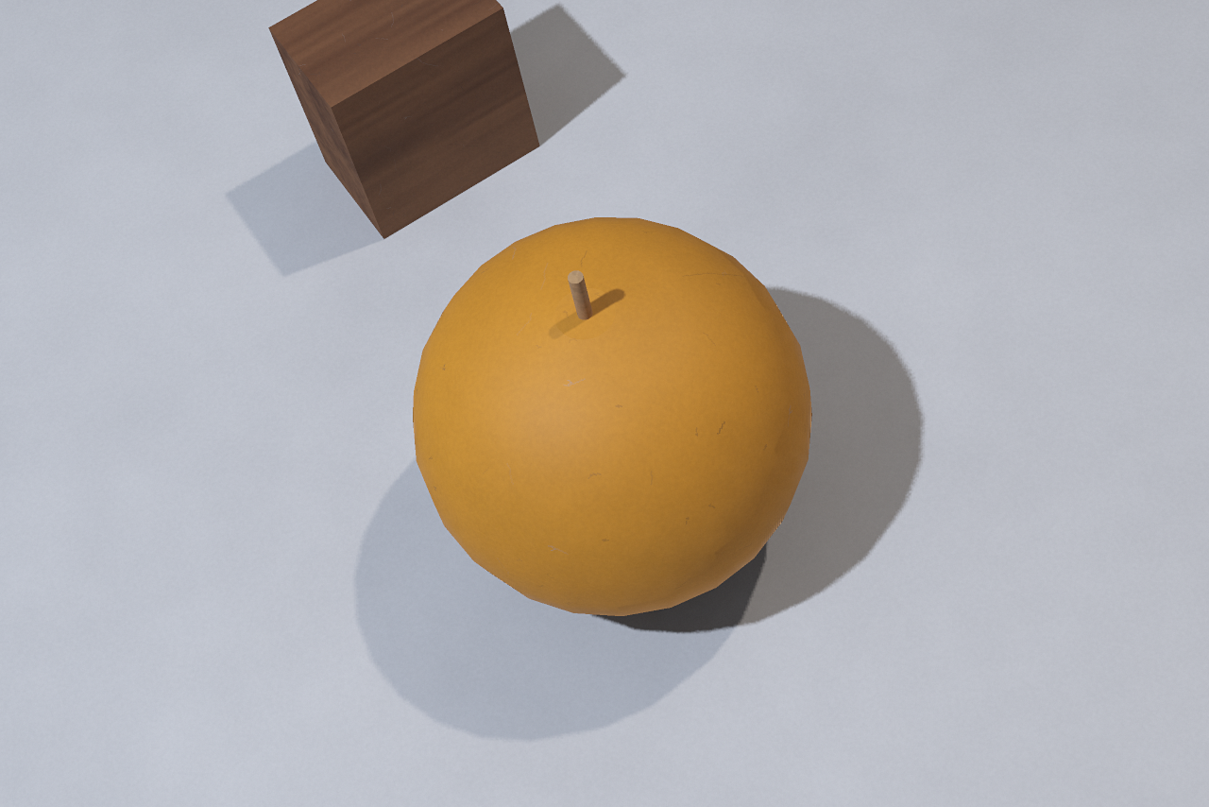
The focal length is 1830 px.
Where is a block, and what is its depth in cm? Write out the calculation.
Position in the image: (408, 98)
Edge pixels: (314, 134), (514, 50)
Size in pixels = √((514 - 314)² + (134 - 50)²) = 217 px
Actual size ≈ 4.7 cm
Depth = focal length × actual size / size in pixels = 1830 × 4.7 / 217 = 39.6 cm
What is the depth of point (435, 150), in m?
0.380
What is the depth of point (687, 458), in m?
0.290
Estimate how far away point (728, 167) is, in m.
0.388
